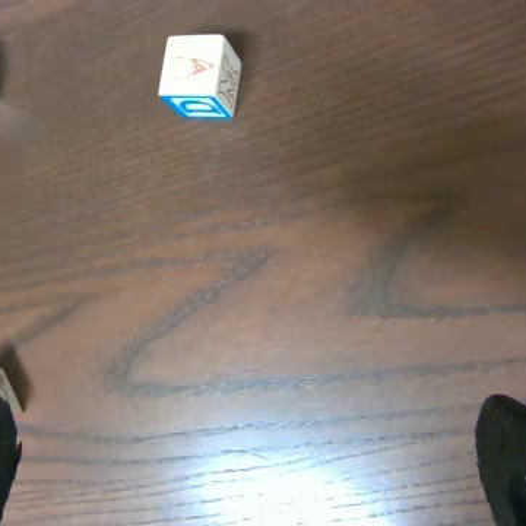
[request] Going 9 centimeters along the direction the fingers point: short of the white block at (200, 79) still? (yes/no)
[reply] yes
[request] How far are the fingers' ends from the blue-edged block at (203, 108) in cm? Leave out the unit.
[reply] 18.2
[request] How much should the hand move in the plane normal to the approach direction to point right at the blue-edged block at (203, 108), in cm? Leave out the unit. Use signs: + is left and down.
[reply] 1.9, -4.2
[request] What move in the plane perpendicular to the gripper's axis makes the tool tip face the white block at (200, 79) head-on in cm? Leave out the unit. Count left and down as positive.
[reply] 1.9, -5.6
